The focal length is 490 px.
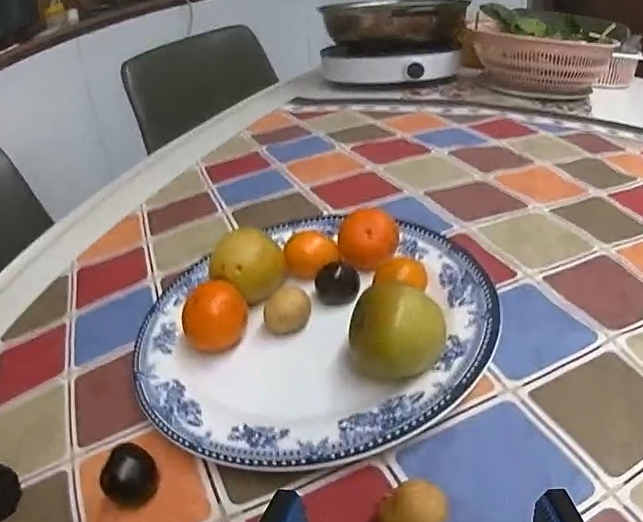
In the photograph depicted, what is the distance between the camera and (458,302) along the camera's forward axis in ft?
0.897

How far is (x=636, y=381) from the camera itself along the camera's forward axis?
8.44 inches

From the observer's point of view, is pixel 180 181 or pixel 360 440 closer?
pixel 360 440

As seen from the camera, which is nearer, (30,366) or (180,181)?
(30,366)

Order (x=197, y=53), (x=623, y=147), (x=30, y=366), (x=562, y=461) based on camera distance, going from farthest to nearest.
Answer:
(x=197, y=53)
(x=623, y=147)
(x=30, y=366)
(x=562, y=461)

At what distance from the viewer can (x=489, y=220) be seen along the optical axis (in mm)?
369

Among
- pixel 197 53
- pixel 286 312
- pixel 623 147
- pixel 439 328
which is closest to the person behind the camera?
pixel 439 328

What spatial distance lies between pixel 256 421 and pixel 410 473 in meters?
0.079

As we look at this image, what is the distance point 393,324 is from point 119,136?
1167mm

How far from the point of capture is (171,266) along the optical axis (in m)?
0.383

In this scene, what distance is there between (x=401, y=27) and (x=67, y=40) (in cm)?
78.4

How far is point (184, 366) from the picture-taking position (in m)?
0.269

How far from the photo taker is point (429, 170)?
464 mm

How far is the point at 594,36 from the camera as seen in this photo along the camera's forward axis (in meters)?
0.691

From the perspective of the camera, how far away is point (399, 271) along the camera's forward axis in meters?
0.279

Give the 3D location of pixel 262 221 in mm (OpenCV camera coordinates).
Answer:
(-51, -34, 419)

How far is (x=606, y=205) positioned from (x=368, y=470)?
326 mm

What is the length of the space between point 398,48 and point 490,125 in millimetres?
261

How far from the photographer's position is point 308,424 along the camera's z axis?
21.9 cm

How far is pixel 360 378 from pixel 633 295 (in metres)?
0.189

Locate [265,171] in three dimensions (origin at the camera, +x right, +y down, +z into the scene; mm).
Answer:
(-61, -96, 518)

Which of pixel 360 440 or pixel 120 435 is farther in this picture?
pixel 120 435

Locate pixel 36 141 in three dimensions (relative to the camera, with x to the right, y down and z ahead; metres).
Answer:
(-0.648, -0.299, 0.951)
